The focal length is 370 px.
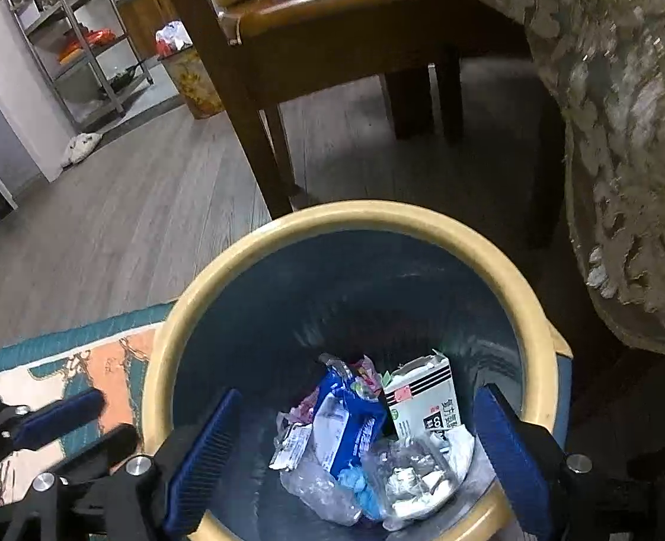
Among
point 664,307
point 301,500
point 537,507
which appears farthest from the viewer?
point 301,500

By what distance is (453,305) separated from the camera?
0.924ft

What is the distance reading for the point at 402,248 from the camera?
0.902 ft

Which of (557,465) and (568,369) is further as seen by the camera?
(568,369)

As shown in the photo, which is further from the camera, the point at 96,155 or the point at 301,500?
the point at 96,155

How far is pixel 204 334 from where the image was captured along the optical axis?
0.27 meters

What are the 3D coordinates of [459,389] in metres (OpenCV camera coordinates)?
(0.130, 0.121, 0.344)

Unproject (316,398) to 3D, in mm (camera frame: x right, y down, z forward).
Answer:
(-17, 129, 353)

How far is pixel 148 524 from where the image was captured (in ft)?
0.18

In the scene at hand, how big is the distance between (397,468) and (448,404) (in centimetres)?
9.2

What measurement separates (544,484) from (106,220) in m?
1.19

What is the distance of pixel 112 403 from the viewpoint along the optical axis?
0.847ft

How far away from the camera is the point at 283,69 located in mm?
271

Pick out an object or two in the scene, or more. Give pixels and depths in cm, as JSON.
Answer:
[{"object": "trash", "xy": [364, 445], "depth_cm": 32.3}]

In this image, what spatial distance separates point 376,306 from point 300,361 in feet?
0.34

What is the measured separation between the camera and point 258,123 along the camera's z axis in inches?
12.14

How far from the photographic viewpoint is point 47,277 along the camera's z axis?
2.928 feet

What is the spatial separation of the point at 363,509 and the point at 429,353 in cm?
17.1
